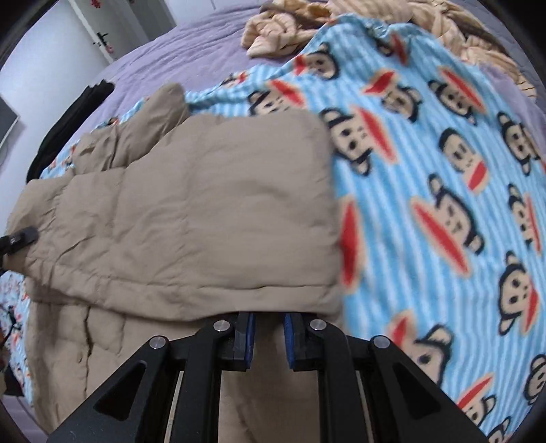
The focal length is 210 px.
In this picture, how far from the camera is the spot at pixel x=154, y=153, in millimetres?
About 181 mm from the camera.
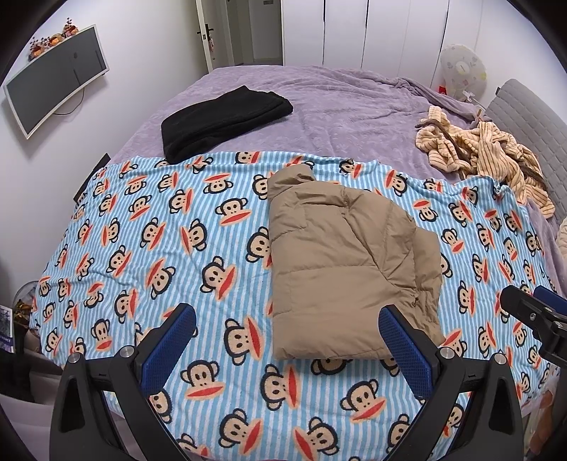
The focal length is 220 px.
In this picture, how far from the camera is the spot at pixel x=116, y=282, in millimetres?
About 398 mm from the camera.
